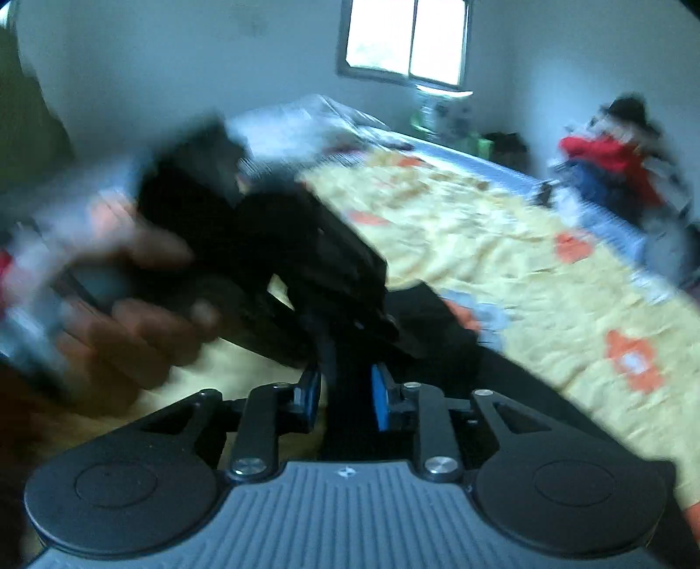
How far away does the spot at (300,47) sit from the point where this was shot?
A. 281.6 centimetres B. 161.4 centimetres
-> B. 161.4 centimetres
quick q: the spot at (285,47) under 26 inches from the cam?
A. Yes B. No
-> B. No
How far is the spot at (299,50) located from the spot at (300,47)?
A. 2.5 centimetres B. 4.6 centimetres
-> A. 2.5 centimetres
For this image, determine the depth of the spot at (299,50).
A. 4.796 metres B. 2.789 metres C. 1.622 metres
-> C. 1.622 metres
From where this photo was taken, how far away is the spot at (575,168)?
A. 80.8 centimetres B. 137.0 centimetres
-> B. 137.0 centimetres
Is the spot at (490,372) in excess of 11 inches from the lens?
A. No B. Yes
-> A. No
